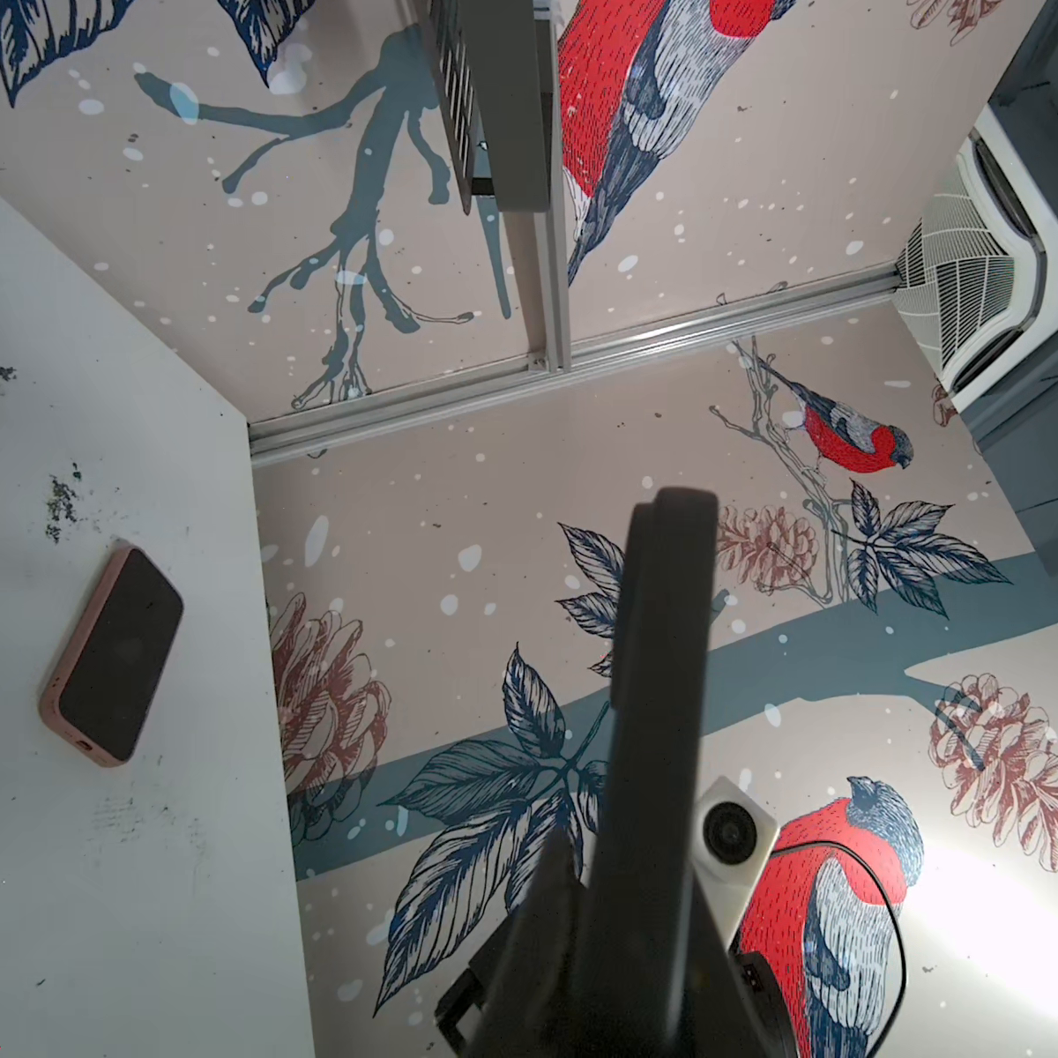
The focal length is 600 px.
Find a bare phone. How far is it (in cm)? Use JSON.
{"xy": [96, 699], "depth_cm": 40.2}
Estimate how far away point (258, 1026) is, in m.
0.498
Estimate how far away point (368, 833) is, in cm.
67.7
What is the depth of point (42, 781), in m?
0.358
